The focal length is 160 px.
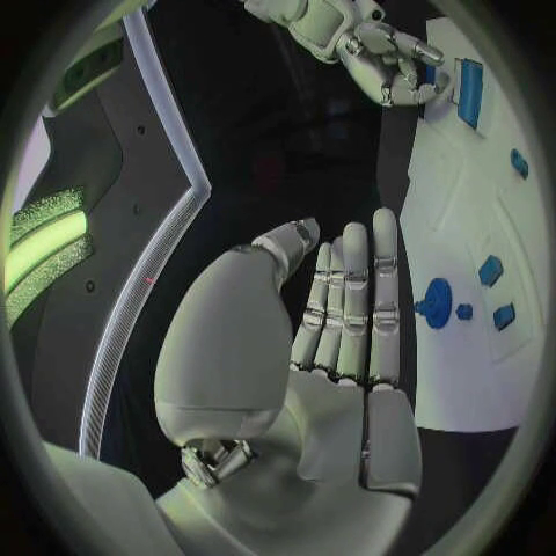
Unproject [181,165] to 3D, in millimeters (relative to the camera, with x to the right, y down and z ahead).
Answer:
(-956, -877, 1206)

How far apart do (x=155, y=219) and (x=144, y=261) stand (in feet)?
1.06

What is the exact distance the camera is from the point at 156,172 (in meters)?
1.03

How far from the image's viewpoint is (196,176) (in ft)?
4.47

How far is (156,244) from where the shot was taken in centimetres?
118.6

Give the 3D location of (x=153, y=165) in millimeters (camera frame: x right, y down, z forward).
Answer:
(-1118, -798, 988)

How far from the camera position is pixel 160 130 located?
929 millimetres

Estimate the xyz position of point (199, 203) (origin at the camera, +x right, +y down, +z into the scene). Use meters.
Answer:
(-0.824, -0.614, 1.440)

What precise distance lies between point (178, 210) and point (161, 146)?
1.751ft

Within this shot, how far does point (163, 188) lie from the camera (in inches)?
44.61

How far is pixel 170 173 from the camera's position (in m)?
1.15

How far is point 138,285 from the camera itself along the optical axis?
1.09 m

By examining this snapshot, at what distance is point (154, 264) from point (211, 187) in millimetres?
880

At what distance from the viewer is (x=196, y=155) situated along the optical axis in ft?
4.24

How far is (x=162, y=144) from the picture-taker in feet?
3.26
